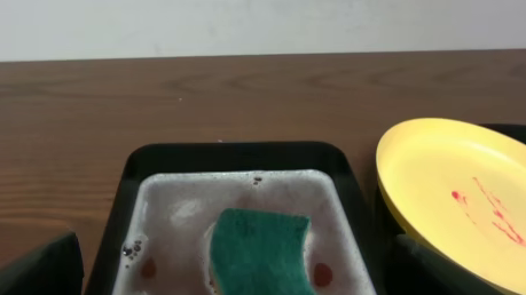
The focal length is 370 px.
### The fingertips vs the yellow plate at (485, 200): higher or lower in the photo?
Lower

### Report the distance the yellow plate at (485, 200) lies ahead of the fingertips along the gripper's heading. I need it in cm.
About 17.9cm

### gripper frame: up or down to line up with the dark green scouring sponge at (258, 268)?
Down

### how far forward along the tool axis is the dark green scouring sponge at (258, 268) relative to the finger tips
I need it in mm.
About 104mm

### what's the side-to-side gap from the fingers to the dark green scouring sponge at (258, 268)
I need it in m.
0.016m right

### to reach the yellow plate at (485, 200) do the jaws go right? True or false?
True

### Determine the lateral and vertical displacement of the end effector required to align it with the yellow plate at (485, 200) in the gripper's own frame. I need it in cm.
21.1cm right / 12.3cm down

